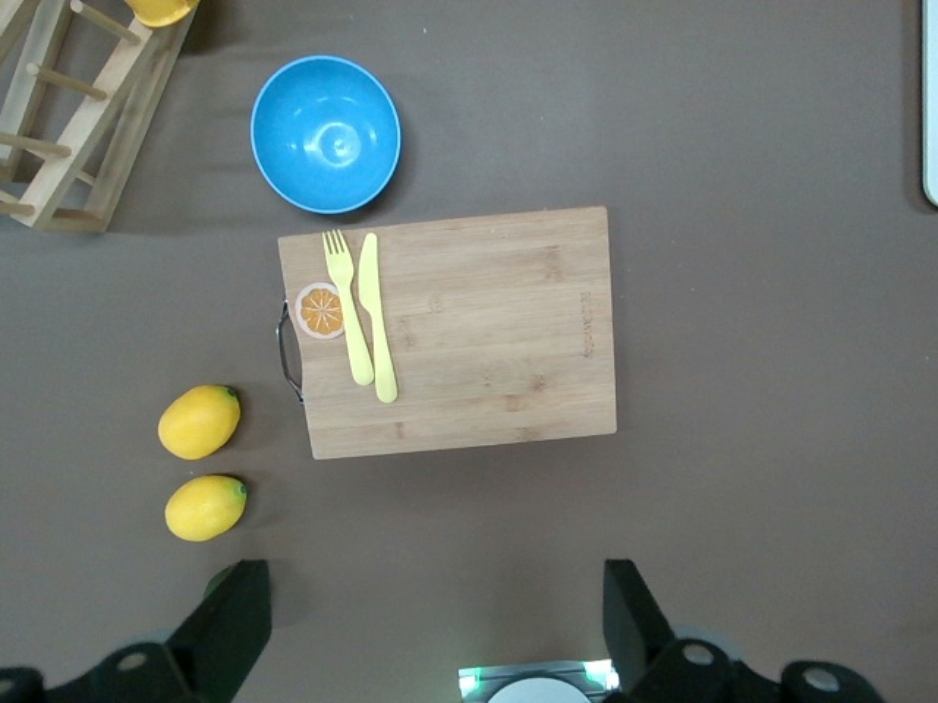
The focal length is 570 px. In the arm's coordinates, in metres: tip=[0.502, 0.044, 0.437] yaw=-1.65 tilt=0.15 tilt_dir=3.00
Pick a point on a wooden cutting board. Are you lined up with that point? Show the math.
Wooden cutting board: at (500, 299)
Spot straight below the gripper: (467, 317)
Error right in the picture ≈ 0.035 m
Error up in the picture ≈ 0.019 m
Picture right, in the arm's axes = (cos(yaw), sin(yaw)) = (cos(-1.65), sin(-1.65)) = (-0.079, -0.997)
Picture up, in the arm's axes = (-sin(yaw), cos(yaw)) = (0.997, -0.079)
Move = error right · picture right + error up · picture up = 0.035 · (-0.079, -0.997) + 0.019 · (0.997, -0.079) = (0.016, -0.036) m
Target = tip + move = (0.502, 0.044) + (0.016, -0.036) = (0.518, 0.008) m
Length of the move = √(0.016² + (-0.036)²) = 0.039 m
Lined up (within 0.02 m)? 0.039 ≥ 0.02, so no
